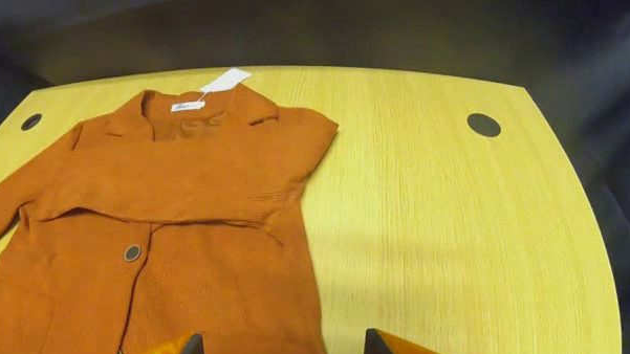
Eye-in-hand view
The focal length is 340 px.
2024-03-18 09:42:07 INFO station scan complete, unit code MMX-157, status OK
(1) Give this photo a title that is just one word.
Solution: Clothing
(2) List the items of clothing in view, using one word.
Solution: Jacket
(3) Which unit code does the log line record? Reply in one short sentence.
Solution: The unit code is MMX-157.
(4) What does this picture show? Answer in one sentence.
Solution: A rust-orange garment with a white tag at its collar lies on a light wooden table, with its sleeve folded across the front.
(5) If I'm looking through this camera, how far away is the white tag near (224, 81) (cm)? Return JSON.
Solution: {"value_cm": 57.4}
